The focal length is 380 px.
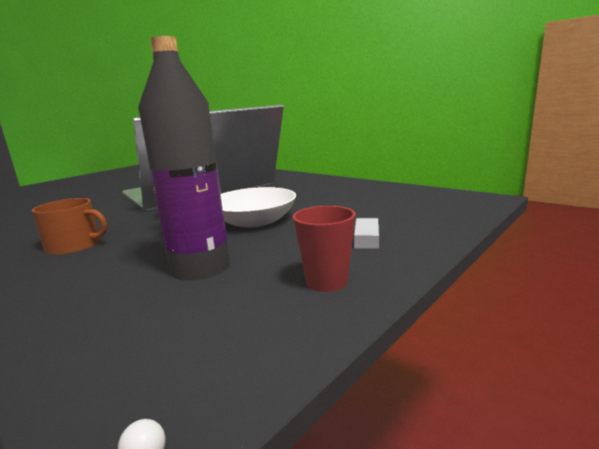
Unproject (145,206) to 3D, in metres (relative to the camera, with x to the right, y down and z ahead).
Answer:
(-0.351, -0.042, 0.873)

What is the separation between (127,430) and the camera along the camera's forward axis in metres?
0.259

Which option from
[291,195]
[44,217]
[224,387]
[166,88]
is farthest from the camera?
[291,195]

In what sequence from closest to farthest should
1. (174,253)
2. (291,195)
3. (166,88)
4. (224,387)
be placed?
(224,387)
(166,88)
(174,253)
(291,195)

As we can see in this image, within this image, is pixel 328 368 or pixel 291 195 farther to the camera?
pixel 291 195

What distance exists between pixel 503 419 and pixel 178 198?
1.174 m

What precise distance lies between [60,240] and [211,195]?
0.329 meters

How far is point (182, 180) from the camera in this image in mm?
487

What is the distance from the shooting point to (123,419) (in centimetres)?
30.6

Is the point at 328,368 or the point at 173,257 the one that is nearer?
the point at 328,368

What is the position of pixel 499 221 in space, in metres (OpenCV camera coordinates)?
(0.352, -0.006, 0.675)

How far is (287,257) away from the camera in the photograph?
1.919 feet

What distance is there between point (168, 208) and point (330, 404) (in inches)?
12.39

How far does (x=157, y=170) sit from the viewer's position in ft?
1.602

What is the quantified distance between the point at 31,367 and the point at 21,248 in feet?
1.383

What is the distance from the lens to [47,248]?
2.174 ft

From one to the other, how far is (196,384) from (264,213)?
14.96 inches

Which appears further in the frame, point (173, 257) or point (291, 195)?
point (291, 195)

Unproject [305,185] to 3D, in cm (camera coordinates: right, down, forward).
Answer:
(1.6, -10.4, 102.7)

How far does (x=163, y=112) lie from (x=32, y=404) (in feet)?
1.061

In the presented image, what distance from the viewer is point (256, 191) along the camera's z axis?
82.7 centimetres

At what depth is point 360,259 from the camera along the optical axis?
0.562 m

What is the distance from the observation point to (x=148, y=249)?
657mm
